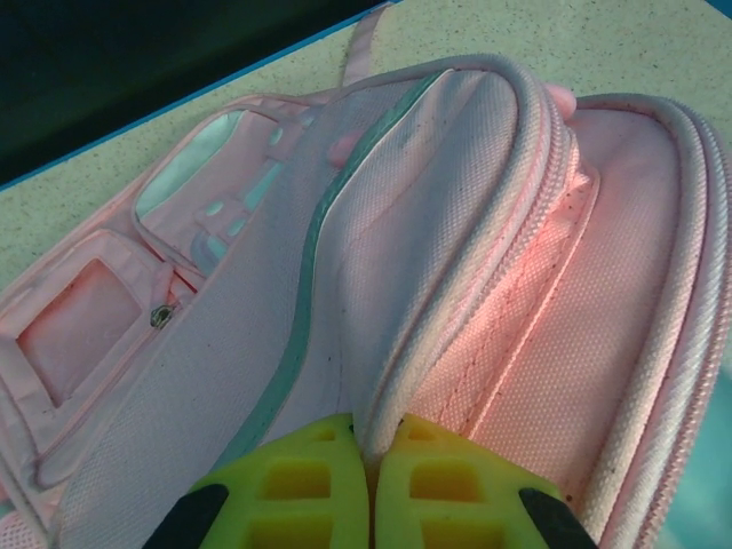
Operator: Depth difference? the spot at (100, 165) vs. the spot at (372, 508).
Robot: roughly 36.3 centimeters
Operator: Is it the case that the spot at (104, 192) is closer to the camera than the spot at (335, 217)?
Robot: no
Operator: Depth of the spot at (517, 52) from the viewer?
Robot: roughly 46.1 centimeters
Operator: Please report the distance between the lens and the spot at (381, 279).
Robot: roughly 9.4 centimeters
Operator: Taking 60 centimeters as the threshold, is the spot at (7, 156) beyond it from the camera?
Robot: no
